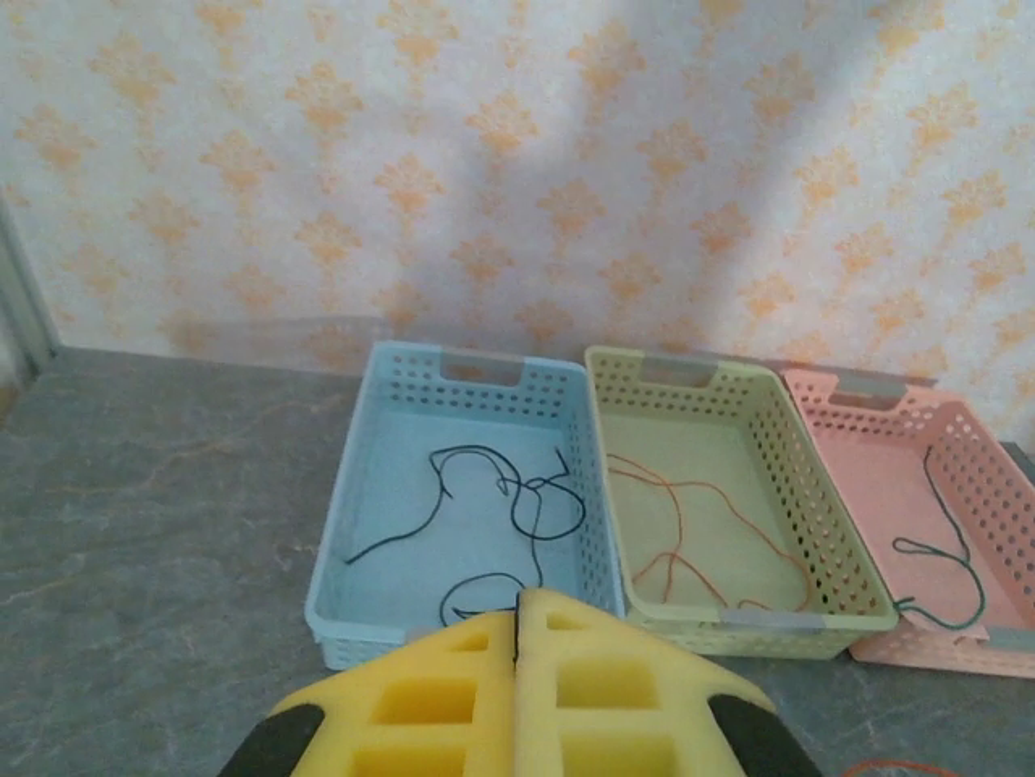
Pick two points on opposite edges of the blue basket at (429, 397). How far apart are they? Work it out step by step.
Real span ≈ 22.5 cm
Edge pixels: (329, 511), (600, 466)
Span in the image = sqrt((600 - 329)^2 + (511 - 466)^2) = 275 px
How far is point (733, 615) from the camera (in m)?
0.440
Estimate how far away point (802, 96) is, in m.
0.503
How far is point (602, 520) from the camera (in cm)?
49.7
